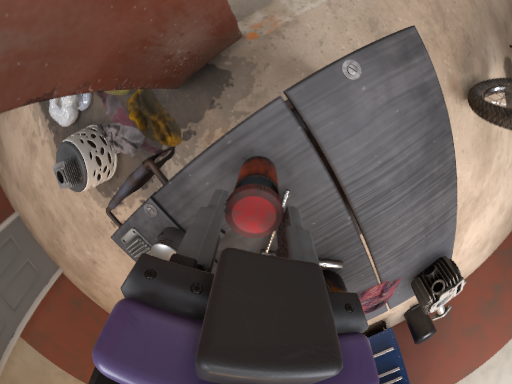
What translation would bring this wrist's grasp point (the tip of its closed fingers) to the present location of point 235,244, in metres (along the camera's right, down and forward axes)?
(-0.029, 0.062, 0.128)

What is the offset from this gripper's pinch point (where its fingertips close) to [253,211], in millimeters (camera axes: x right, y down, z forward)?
(0, -2, -8)

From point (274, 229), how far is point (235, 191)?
4.4 centimetres

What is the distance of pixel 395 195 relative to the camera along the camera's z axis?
0.237 meters

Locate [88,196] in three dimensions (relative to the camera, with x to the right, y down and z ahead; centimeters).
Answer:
(-92.0, 2.5, 80.9)

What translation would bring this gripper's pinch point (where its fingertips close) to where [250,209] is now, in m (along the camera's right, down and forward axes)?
(-0.002, -0.003, -0.009)

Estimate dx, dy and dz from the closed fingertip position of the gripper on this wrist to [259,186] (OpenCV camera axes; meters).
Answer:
(0.004, -0.021, -0.012)

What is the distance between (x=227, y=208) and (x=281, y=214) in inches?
1.64

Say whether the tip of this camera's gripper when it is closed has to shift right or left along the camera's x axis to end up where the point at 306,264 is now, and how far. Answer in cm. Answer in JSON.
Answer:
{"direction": "right", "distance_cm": 1.7}

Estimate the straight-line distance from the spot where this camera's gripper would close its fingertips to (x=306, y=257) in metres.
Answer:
0.065

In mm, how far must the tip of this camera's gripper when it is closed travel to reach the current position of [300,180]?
100

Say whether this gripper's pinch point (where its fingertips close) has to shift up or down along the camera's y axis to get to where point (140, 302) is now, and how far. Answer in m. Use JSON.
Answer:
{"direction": "down", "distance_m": 0.019}

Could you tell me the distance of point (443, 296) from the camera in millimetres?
236

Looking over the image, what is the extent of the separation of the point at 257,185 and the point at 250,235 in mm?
44

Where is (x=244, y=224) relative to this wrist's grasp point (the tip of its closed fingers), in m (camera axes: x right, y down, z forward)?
(-0.007, 0.009, -0.002)

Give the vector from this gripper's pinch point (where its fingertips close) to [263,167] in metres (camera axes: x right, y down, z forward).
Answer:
(0.009, -0.040, 0.032)

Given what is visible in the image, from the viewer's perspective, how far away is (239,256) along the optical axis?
52mm

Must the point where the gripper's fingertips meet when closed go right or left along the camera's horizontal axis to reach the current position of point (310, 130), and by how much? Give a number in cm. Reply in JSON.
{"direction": "right", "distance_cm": 6.2}

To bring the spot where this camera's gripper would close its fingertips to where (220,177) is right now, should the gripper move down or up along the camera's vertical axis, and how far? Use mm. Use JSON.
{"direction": "up", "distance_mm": 34}

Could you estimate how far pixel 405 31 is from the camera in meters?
0.133
